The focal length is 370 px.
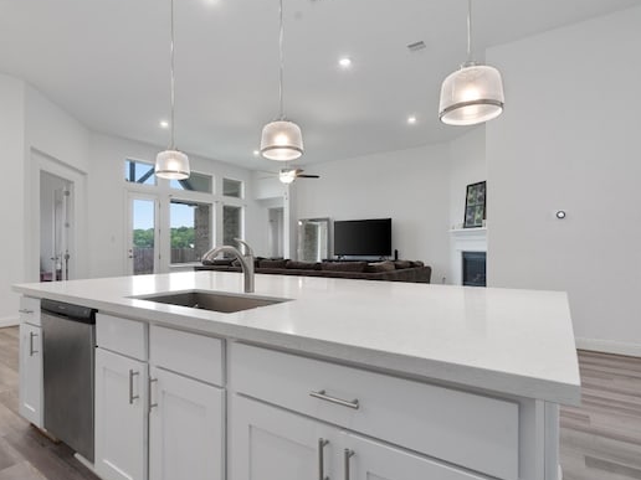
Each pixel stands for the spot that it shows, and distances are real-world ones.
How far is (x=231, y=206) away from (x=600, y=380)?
26.9 feet

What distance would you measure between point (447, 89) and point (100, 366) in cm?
206

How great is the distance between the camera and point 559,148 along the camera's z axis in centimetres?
373

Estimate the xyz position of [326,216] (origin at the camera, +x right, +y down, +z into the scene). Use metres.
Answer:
(0.13, -0.58, 9.12)

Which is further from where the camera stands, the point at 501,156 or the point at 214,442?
the point at 501,156

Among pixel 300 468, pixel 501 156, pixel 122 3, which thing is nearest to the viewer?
pixel 300 468

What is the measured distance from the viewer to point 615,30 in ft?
11.6

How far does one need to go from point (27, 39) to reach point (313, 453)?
4831 mm

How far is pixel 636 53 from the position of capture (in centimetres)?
346

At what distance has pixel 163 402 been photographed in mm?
1293

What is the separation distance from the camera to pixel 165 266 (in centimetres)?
782

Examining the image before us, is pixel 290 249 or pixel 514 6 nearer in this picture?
pixel 514 6

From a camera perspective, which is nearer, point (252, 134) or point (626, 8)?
point (626, 8)

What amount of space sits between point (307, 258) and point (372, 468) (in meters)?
8.53

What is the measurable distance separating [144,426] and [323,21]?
11.7 ft

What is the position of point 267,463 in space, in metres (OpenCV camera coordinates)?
(-0.15, 0.64, 1.02)

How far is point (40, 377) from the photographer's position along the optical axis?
6.28 feet

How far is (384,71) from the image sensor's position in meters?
4.52

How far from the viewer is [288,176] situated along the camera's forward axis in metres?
6.64

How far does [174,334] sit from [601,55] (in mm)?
4443

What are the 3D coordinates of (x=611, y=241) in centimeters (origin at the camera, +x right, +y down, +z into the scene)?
(271, 1, 351)

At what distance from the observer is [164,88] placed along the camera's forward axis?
4916 millimetres

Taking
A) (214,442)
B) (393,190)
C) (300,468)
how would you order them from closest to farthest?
(300,468), (214,442), (393,190)
